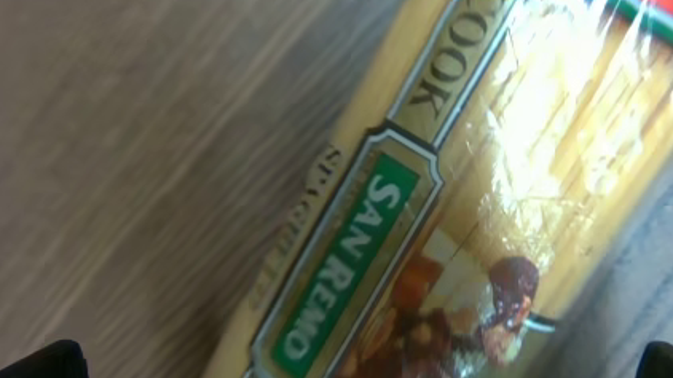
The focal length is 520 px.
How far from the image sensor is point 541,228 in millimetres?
121

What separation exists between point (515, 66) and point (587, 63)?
1.6 cm

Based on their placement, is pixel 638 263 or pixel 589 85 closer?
pixel 589 85

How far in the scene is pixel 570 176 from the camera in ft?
0.391

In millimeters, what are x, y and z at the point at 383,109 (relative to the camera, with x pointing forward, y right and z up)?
(128, 12, 20)

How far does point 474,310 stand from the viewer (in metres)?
0.126

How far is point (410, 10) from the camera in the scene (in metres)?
0.128

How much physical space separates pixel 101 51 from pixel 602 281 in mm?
185

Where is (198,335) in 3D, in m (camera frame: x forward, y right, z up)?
(0.191, -0.050, -0.054)

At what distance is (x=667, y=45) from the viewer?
4.35 inches

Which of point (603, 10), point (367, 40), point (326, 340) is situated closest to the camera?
point (603, 10)

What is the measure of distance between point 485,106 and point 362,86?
0.113ft

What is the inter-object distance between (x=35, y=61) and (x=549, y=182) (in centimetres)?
18.2

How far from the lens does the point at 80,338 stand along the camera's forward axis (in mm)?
204

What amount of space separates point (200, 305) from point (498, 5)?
0.462 ft

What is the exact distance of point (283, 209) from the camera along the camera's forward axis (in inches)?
6.95

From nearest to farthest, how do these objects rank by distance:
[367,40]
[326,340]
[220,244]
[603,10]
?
1. [603,10]
2. [326,340]
3. [367,40]
4. [220,244]

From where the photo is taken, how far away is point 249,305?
0.153 m

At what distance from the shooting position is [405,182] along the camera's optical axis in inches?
4.93

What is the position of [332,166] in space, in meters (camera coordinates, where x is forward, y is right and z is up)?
(0.138, -0.001, 0.006)

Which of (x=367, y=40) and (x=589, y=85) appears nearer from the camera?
(x=589, y=85)

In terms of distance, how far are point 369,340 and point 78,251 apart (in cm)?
12.7

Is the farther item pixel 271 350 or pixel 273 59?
pixel 273 59
